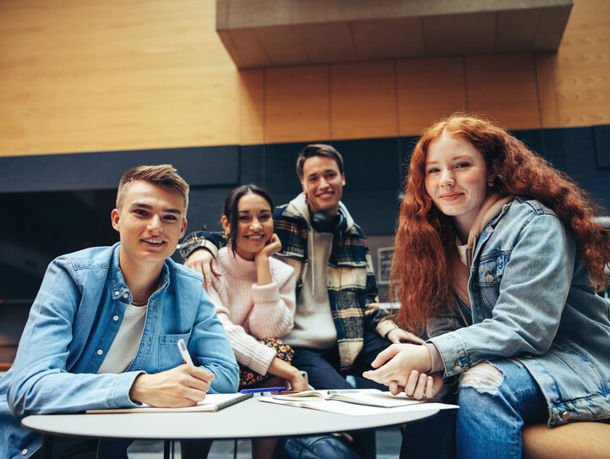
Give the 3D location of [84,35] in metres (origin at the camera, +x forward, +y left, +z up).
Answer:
(4.61, 2.20, 1.94)

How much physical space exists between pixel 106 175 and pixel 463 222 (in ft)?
12.1

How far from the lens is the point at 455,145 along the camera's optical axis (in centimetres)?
138

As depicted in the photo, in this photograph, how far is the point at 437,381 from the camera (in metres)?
1.10

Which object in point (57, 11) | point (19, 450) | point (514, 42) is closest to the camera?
point (19, 450)

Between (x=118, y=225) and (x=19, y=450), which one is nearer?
(x=19, y=450)

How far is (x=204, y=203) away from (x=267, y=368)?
2.64m

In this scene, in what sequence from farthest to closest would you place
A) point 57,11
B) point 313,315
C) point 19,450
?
point 57,11 > point 313,315 > point 19,450

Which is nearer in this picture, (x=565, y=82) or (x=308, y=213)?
(x=308, y=213)

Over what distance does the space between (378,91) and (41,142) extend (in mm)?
3212

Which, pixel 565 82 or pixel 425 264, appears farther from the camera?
pixel 565 82

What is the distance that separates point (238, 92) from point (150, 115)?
2.82 ft

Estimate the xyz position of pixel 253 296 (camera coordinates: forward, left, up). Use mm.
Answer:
(1882, 208, -272)

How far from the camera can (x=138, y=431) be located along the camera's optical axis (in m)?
0.74

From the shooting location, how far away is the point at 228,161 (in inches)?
163

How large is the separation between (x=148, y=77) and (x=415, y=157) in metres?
3.71

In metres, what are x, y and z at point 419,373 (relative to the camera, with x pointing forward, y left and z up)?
(1.08, -0.27, -0.34)

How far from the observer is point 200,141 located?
14.0 ft

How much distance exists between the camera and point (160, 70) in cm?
445

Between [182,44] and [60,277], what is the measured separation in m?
3.84

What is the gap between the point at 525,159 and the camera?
1.35 metres

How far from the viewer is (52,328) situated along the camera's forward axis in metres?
1.12

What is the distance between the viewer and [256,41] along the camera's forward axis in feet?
12.7
